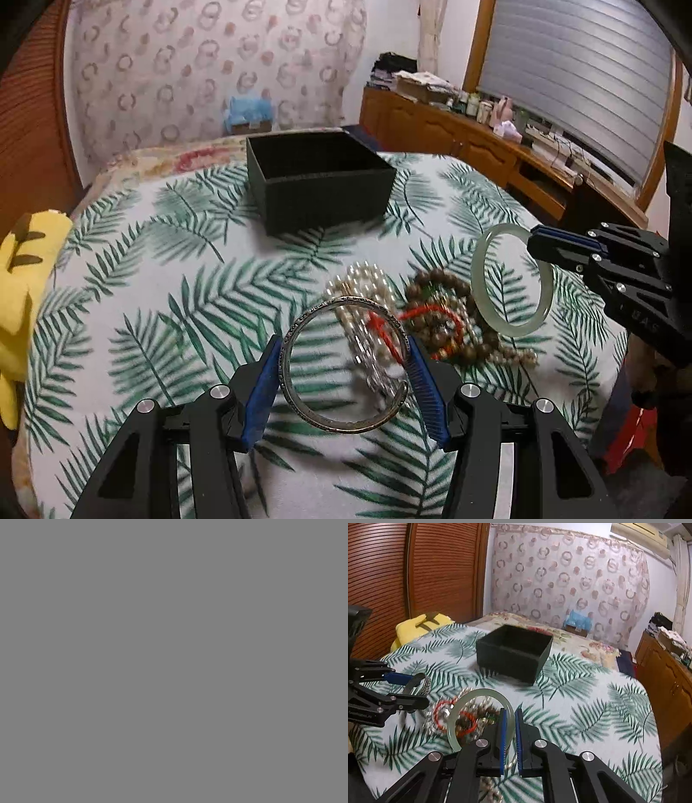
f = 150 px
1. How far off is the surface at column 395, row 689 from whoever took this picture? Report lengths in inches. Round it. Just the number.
9
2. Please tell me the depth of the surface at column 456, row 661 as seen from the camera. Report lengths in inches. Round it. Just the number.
12
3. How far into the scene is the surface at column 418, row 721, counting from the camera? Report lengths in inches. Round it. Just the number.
7
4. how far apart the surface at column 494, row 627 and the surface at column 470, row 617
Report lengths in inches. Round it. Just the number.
14
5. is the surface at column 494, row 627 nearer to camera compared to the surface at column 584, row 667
Nope
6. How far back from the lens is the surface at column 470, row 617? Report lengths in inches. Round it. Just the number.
54
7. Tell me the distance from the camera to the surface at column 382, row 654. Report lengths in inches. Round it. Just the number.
26
